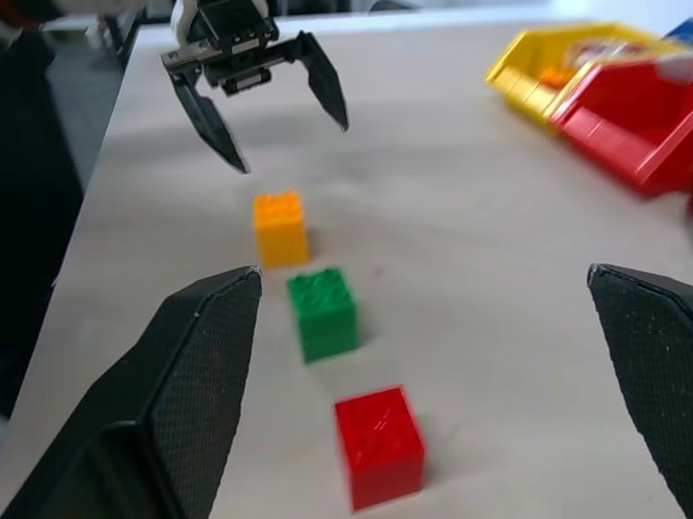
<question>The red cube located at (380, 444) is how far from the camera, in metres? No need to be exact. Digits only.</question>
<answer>0.18</answer>
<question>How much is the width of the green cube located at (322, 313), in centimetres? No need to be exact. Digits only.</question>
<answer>3</answer>
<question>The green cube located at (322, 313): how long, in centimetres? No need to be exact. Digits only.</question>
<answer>5</answer>
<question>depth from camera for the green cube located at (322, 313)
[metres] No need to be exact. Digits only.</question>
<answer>0.23</answer>
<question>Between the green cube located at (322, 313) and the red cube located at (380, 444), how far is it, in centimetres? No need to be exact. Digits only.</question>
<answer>7</answer>
